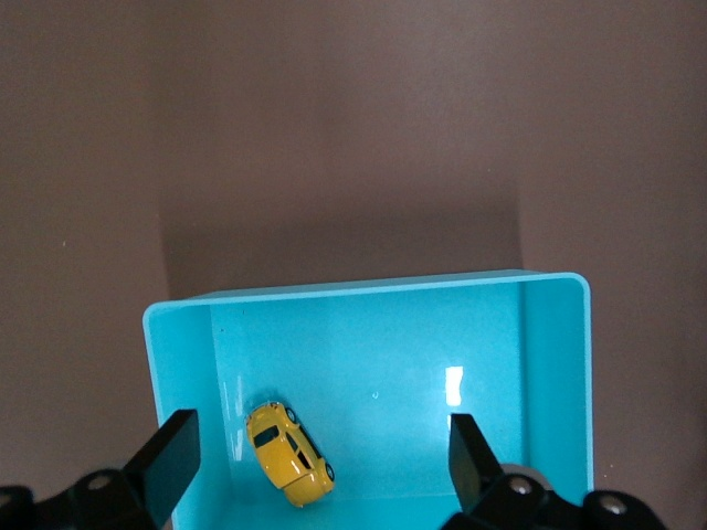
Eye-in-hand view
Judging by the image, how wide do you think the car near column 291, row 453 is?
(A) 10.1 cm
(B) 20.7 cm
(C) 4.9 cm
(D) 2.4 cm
C
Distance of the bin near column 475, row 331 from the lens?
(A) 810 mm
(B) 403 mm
B
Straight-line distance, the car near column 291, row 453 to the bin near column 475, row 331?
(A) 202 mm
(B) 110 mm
A
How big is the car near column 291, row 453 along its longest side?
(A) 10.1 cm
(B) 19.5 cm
A
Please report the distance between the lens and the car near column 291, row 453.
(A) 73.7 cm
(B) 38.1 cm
B
